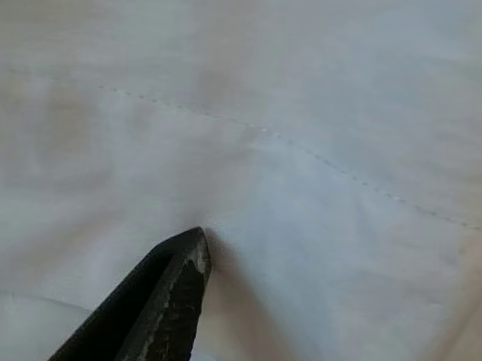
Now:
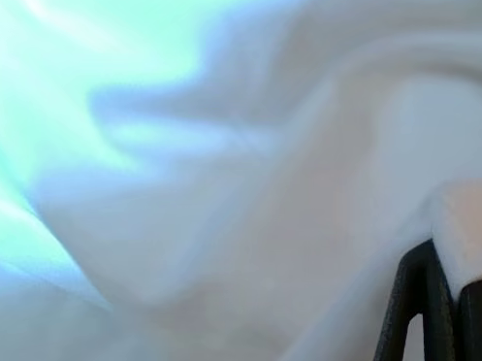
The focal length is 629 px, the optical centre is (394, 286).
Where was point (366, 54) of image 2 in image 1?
out of view
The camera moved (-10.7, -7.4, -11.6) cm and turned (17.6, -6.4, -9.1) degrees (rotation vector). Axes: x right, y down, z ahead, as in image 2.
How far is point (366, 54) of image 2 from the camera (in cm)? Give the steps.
In image 1: out of view, so can't triangulate
Depth by eye ≈ 24.1 cm
